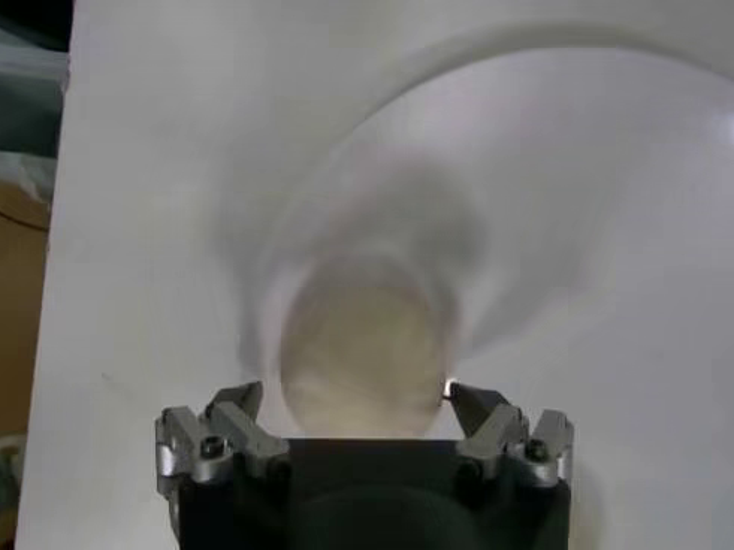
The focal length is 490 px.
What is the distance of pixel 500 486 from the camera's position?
150 millimetres

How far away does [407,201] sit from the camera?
24.4 centimetres

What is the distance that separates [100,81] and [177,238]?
94mm

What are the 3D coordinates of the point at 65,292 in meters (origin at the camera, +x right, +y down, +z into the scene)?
(-0.167, 0.009, 0.258)

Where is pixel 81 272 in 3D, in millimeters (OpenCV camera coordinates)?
(-157, -1, 258)

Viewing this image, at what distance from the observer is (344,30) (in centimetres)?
25.3

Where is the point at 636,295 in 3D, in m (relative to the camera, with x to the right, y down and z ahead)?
(0.135, 0.010, 0.255)

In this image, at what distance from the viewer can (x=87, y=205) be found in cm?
25.6

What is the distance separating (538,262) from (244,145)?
0.16 m

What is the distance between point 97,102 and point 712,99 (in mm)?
304

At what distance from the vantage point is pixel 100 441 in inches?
10.29

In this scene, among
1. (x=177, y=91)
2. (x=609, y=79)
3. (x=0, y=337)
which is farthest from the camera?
(x=0, y=337)

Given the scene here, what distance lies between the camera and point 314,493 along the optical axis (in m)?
0.14

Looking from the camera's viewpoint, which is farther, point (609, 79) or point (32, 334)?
point (32, 334)

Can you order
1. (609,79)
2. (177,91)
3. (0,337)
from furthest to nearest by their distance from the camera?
1. (0,337)
2. (177,91)
3. (609,79)

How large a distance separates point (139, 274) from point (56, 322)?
0.06 meters

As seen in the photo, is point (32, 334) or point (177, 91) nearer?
point (177, 91)

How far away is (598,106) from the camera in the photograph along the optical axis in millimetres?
236

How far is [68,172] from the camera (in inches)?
10.06

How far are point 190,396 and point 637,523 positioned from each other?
24.5 centimetres

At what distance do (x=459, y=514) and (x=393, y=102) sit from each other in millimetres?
177

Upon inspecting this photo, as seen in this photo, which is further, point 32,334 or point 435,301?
point 32,334

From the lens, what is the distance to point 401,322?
25.1cm
